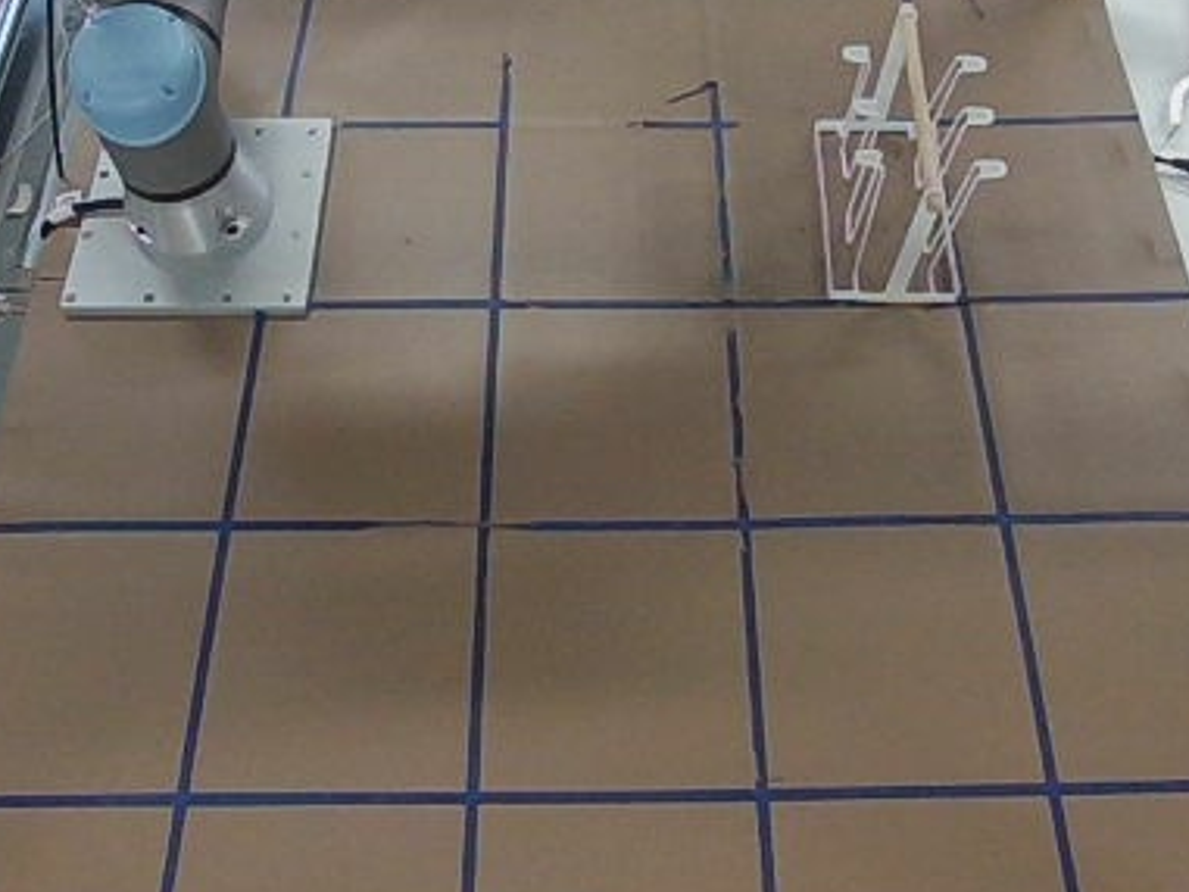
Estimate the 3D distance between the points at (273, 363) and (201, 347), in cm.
7.8
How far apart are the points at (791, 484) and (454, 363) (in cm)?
35.3
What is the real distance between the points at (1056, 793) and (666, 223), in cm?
65.7
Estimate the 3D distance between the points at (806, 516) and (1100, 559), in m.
0.27
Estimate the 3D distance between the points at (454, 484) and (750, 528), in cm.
28.1
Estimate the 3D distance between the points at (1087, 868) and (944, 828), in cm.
11.4
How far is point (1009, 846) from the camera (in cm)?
92.4
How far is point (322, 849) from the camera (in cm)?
93.0
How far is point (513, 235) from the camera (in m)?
1.23
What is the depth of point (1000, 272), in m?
1.19
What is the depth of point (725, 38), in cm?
136.4
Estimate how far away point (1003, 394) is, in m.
1.13
